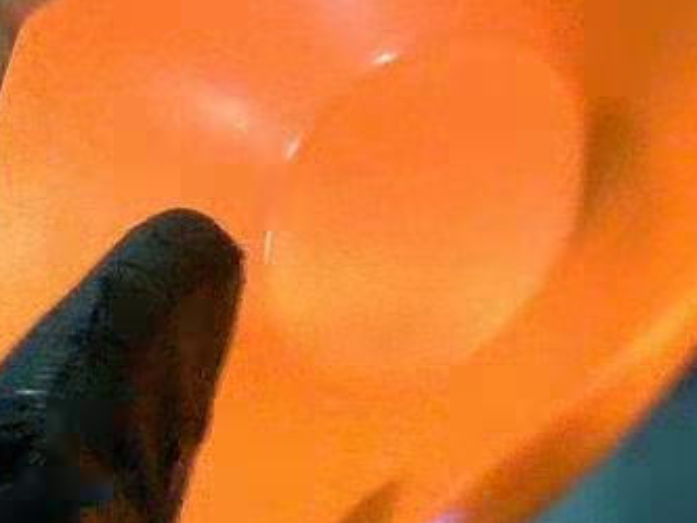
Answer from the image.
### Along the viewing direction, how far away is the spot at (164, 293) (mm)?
Around 86 mm

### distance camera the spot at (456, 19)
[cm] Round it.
Around 19 cm

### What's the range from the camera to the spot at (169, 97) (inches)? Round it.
Around 9 in

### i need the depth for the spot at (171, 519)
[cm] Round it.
Around 8 cm

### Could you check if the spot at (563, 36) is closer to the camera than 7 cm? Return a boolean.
False

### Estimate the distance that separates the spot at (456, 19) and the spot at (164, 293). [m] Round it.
Around 0.13 m

